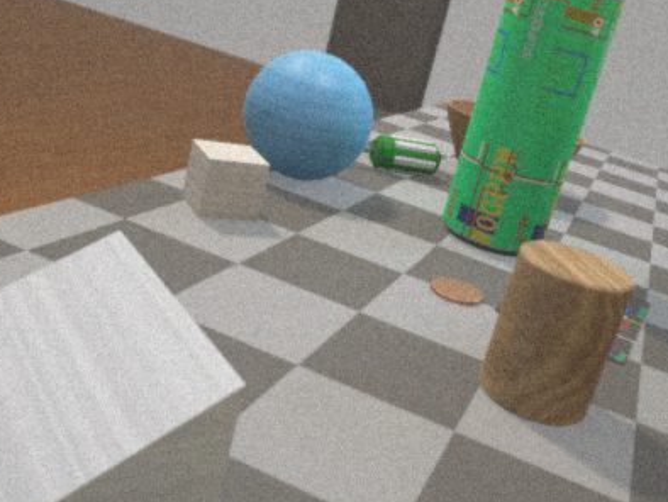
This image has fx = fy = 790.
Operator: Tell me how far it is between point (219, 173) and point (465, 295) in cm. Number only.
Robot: 11
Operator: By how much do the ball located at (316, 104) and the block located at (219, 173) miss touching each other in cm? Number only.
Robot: 3
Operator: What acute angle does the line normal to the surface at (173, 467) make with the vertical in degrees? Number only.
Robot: 90
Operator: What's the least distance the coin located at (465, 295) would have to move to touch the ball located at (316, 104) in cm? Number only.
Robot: 10
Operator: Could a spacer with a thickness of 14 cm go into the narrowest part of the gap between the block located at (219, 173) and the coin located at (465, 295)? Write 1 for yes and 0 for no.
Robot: 0
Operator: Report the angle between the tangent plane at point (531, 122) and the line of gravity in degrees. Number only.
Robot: 0
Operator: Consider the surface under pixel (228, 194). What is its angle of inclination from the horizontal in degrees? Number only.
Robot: 90
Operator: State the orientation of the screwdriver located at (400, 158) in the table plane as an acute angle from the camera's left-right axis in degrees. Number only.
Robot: 17
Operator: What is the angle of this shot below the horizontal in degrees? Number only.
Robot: 20
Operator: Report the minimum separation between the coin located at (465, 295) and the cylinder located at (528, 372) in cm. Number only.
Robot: 5
